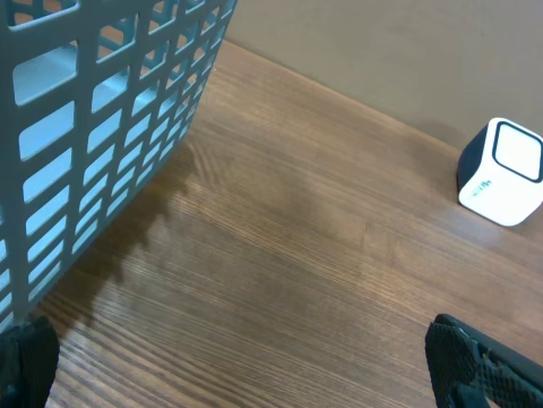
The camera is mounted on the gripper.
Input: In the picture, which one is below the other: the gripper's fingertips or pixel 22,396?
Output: In the picture, pixel 22,396 is below the gripper's fingertips.
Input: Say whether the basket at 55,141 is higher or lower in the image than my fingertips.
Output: In the image, the basket at 55,141 appears higher than the fingertips.
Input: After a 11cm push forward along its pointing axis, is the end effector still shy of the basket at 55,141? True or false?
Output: False.
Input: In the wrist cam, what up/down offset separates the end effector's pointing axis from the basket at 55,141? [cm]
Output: Roughly 3.5cm up.
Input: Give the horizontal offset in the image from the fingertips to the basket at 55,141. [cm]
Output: Roughly 6.8cm to the left for the basket at 55,141.
